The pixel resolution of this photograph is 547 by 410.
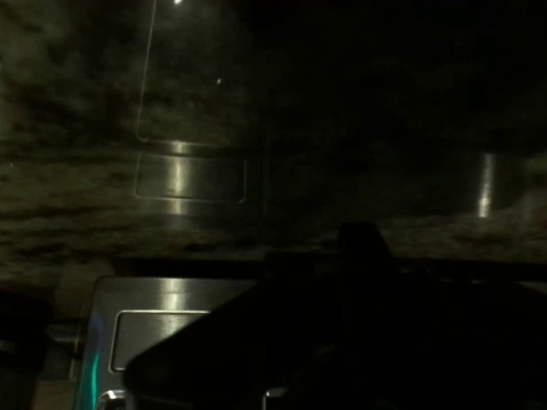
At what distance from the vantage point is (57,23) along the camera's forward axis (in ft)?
0.306

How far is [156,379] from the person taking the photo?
84 mm

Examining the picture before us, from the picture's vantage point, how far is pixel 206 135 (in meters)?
0.133

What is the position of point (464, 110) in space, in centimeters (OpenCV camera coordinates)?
(5.6, -2.8, 12.2)

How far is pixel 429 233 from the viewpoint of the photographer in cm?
21.4

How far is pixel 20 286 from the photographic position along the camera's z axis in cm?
30.5

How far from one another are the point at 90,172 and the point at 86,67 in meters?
0.057

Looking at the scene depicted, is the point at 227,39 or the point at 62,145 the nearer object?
the point at 227,39

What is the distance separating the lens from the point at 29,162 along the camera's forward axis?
147 mm

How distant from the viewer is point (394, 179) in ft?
0.525

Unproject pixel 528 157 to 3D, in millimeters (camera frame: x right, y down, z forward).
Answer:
(90, -17, 147)

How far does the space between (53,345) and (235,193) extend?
42.2cm

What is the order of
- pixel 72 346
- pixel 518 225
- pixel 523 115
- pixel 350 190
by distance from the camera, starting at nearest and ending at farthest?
pixel 523 115 < pixel 350 190 < pixel 518 225 < pixel 72 346

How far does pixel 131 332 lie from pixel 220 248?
0.063 meters

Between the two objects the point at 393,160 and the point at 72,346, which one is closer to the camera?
the point at 393,160

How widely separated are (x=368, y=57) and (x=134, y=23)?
5.5 centimetres

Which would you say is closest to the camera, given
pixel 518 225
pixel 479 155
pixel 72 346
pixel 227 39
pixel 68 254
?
pixel 227 39

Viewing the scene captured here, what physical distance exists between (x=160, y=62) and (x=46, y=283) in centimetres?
24.9

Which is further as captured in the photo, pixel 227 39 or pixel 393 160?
pixel 393 160

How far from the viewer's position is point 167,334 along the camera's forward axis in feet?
0.721

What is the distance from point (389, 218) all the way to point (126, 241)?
0.134 meters

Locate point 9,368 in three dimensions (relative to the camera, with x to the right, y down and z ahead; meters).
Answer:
(-0.194, 0.121, 0.311)

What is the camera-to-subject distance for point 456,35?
97mm
